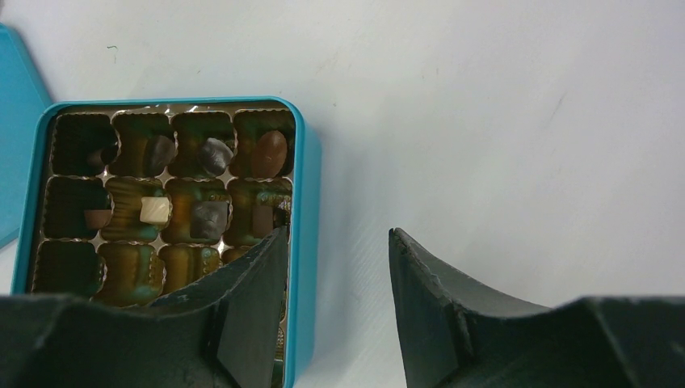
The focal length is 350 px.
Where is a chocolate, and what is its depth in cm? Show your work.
Position in the image: (270, 153)
Endpoints: (269, 132), (269, 177)
Span in pixels = 177 - 132 = 45 px
Real span: about 3.0 cm
Distance from the camera = focal length * real span / span in pixels = 350 * 3.0 / 45 = 23.3 cm
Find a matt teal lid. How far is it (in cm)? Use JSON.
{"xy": [24, 99], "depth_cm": 30.1}
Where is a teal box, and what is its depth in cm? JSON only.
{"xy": [48, 171], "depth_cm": 23.2}
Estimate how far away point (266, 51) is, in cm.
27.9
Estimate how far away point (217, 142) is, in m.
0.245
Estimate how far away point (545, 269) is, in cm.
23.2
